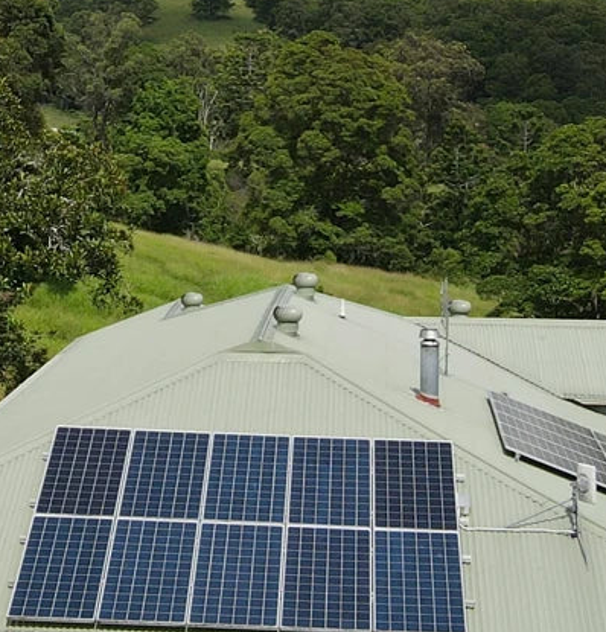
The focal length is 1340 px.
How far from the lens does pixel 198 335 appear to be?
68.5ft

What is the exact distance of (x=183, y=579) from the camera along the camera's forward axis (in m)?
14.2

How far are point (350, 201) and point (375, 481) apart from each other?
5529cm

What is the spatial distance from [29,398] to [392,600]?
8742 mm

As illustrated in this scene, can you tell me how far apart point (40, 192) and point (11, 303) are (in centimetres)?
297

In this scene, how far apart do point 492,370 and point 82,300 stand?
30.8m

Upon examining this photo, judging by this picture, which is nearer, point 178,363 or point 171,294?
point 178,363

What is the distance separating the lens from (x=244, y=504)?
15.1 metres

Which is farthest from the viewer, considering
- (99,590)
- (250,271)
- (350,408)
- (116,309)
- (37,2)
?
(37,2)

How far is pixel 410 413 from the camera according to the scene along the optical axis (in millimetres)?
16797

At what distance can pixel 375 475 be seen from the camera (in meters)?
15.4

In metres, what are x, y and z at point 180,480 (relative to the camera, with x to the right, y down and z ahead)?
(-1.41, 1.90, 15.43)

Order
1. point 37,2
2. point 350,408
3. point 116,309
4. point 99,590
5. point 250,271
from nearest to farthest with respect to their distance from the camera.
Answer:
point 99,590 < point 350,408 < point 116,309 < point 250,271 < point 37,2

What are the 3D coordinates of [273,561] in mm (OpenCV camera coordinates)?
(-319, 2634, 14405)

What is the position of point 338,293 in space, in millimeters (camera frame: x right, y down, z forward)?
(1547, -993, 59000)

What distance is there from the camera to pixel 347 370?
1777cm

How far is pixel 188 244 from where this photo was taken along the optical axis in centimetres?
6410

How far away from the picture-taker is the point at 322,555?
571 inches

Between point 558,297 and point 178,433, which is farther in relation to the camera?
point 558,297

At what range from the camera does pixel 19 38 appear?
68.6 m

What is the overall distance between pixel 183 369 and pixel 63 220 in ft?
42.1

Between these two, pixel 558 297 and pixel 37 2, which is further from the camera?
pixel 37 2

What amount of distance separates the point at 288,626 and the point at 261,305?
9836mm
